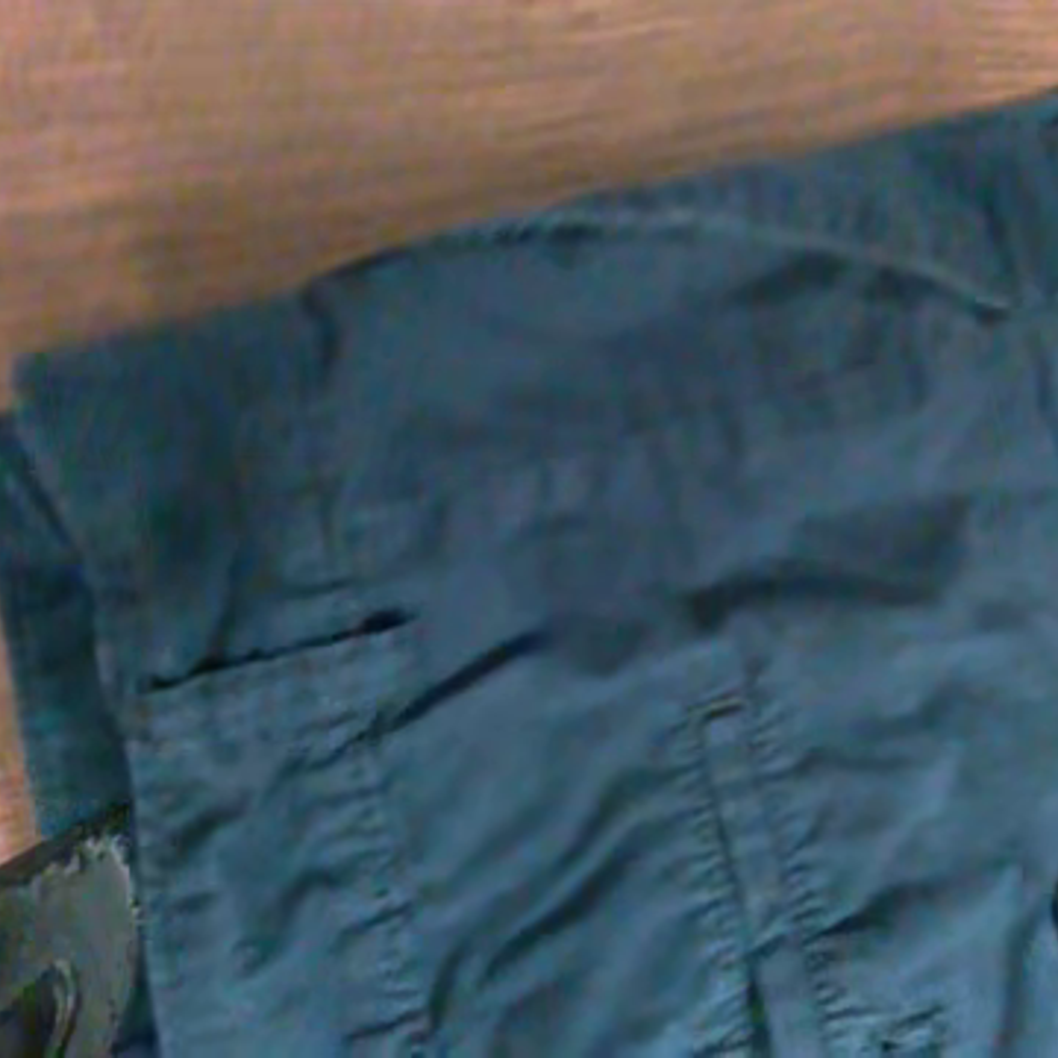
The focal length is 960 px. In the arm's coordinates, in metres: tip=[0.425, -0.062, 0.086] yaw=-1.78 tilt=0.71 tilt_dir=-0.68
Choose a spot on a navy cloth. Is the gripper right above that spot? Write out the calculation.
Navy cloth: pixel (792, 518)
Spot straight below the gripper: (420, 786)
Gap right in the picture ~ 0.082 m
Gap up in the picture ~ 0.056 m
Picture right, in the arm's axes = (cos(yaw), sin(yaw)) = (cos(-1.78), sin(-1.78)) = (-0.208, -0.978)
Picture up, in the arm's axes = (-sin(yaw), cos(yaw)) = (0.978, -0.208)
Move = gap right * picture right + gap up * picture up = 0.082 * (-0.208, -0.978) + 0.056 * (0.978, -0.208) = (0.038, -0.092) m
Target = tip + move = (0.425, -0.062) + (0.038, -0.092) = (0.463, -0.154) m
Distance to move = sqrt(0.038**2 + (-0.092)**2) = 0.100 m
Lined up (within 0.02 m)? 0.100 >= 0.02, so no
